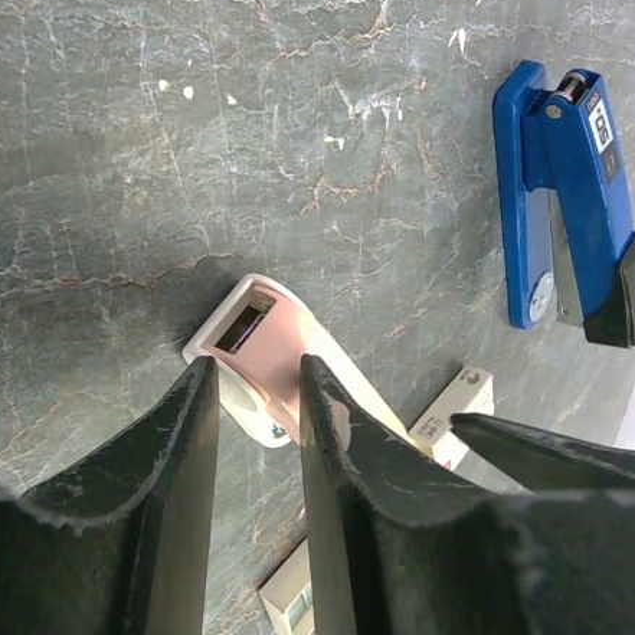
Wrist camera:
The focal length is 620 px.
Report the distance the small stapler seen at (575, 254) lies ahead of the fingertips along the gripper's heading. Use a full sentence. The forward distance from the fingertips along the gripper's axis to the small stapler seen at (575, 254) is 11.0 cm.
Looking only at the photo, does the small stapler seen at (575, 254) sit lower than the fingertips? No.
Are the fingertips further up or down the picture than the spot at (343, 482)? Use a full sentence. In the picture, the fingertips appear further up.
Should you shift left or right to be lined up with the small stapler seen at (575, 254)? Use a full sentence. The small stapler seen at (575, 254) is positioned to the gripper's right.
